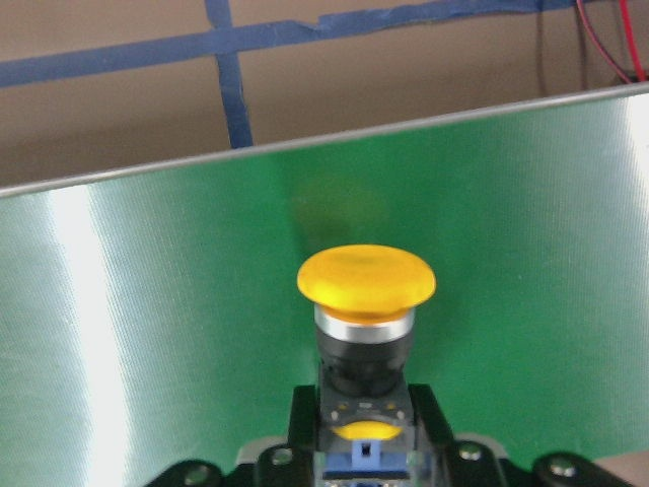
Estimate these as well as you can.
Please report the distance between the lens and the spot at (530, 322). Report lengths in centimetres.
18.0 centimetres
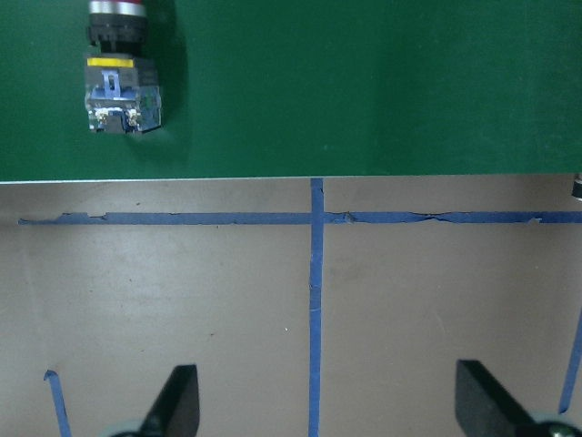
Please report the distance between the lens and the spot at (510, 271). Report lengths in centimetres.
36.1 centimetres
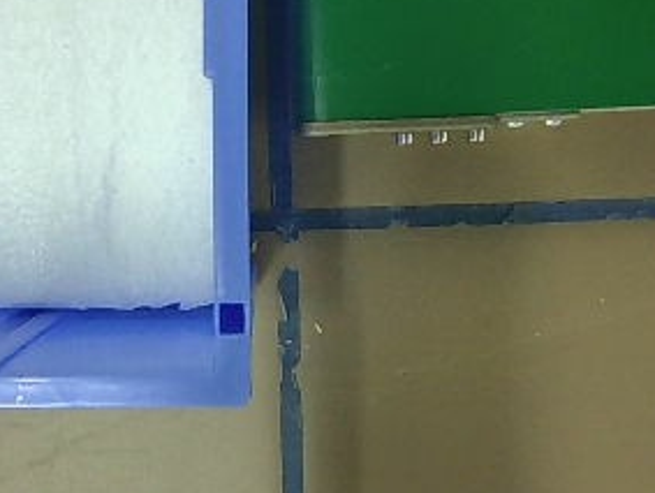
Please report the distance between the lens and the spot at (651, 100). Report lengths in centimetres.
42.3 centimetres
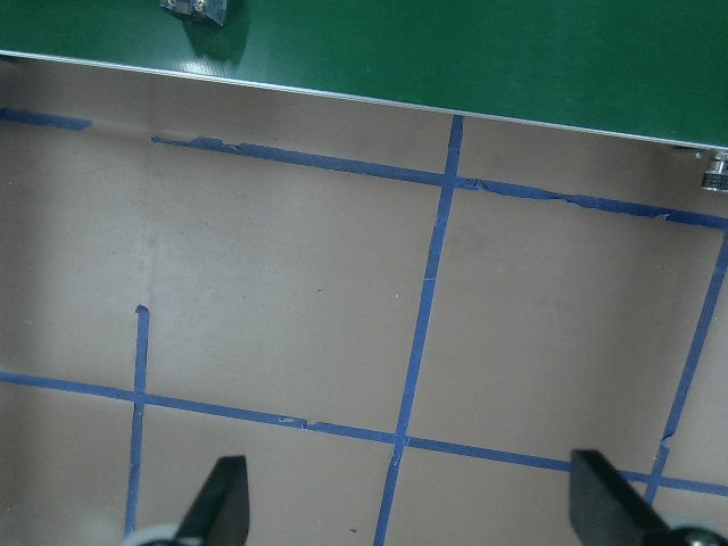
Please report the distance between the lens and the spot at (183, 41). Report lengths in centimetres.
35.3 centimetres
